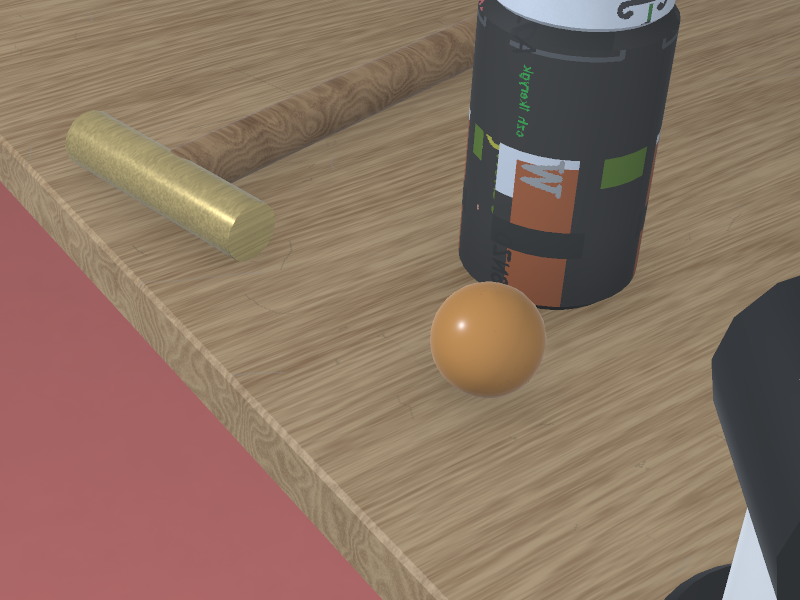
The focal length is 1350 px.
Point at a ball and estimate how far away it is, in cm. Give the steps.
Location: (488, 339)
Opposite edges: (430, 340), (545, 340)
Span in the image = 545 - 430 = 115 px
Physical span ≈ 4.1 cm
Depth = focal length * physical span / span in the image = 1350 * 4.1 / 115 = 48.1 cm
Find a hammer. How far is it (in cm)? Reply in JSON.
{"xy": [258, 142], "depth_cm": 60.9}
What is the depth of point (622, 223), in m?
0.527
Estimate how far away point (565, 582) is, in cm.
43.0
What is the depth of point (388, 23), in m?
0.765
